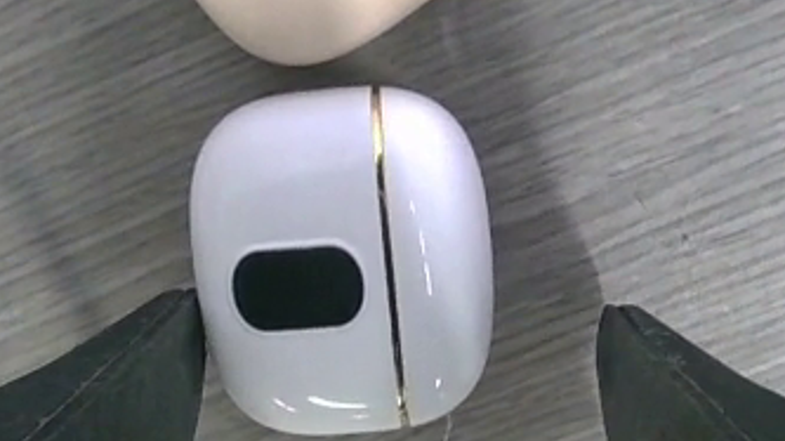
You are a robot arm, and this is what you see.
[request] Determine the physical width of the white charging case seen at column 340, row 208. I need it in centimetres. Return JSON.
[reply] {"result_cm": 4.3}
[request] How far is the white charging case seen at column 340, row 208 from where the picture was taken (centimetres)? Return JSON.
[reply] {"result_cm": 13.0}
